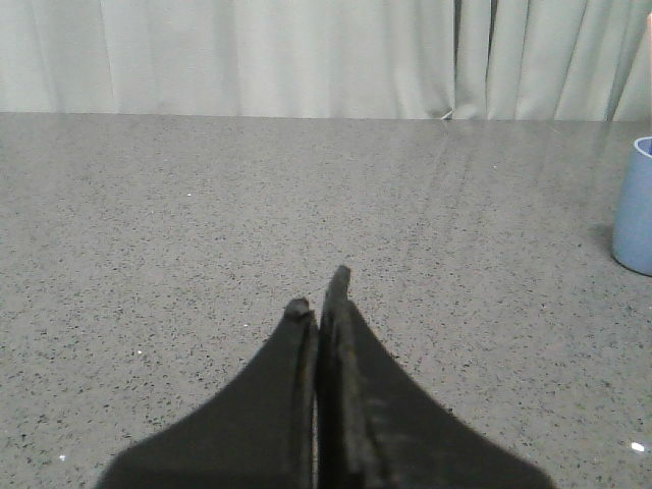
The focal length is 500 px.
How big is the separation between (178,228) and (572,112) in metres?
0.693

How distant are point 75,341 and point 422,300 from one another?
0.833ft

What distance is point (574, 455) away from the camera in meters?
0.281

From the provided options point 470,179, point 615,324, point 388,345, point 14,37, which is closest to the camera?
point 388,345

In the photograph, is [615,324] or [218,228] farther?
[218,228]

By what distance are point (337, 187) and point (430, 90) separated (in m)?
0.327

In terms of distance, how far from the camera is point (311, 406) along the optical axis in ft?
0.293

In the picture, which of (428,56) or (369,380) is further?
(428,56)

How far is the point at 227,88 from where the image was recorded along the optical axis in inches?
30.35

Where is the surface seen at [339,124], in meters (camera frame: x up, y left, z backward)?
(0.152, -0.020, -0.784)

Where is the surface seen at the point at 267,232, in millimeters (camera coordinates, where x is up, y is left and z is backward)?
(-11, 57, -481)

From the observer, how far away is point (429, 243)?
1.558 ft

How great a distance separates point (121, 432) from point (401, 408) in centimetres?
25.9

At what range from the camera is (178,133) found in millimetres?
708

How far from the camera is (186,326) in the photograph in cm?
36.0

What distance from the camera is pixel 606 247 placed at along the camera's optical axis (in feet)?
1.590

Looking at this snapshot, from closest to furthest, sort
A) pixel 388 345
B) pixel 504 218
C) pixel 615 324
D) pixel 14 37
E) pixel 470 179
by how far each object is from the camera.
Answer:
pixel 388 345 < pixel 615 324 < pixel 504 218 < pixel 470 179 < pixel 14 37

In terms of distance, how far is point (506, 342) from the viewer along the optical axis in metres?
0.359

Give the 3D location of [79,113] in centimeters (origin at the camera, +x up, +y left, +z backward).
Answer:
(16.4, 37.5, -76.4)

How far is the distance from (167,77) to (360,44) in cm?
29.3

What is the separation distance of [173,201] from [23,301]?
184mm

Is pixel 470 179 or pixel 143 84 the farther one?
pixel 143 84

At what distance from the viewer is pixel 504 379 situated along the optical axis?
32.9 cm
